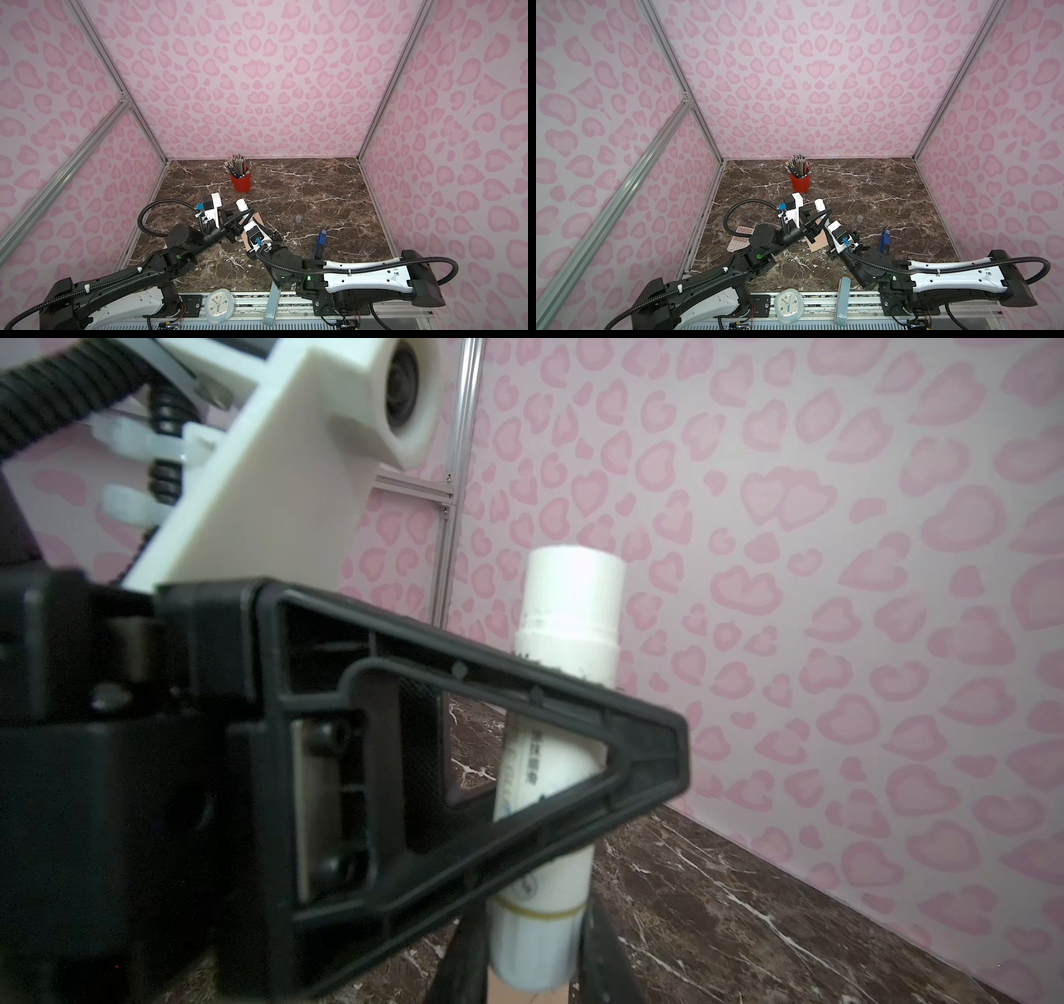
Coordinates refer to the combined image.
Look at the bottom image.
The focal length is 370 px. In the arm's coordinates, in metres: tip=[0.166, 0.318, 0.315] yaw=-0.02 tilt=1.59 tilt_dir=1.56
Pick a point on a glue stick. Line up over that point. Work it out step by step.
Glue stick: at (566, 608)
Spot straight below the gripper: (524, 885)
Gap right in the image ≈ -0.002 m
Gap up in the image ≈ 0.015 m
Image right, in the arm's axes = (cos(yaw), sin(yaw)) = (cos(-0.02), sin(-0.02)) = (1.000, -0.020)
Image up, in the arm's axes = (-sin(yaw), cos(yaw)) = (0.020, 1.000)
Move = gap right × image right + gap up × image up = -0.002 × (1.000, -0.020) + 0.015 × (0.020, 1.000) = (-0.002, 0.015) m
Target = tip + move = (0.166, 0.318) + (-0.002, 0.015) = (0.164, 0.333) m
Distance to move = √((-0.002)² + 0.015²) = 0.015 m
Lined up before the move (within 0.02 m)? 0.015 < 0.02, so yes
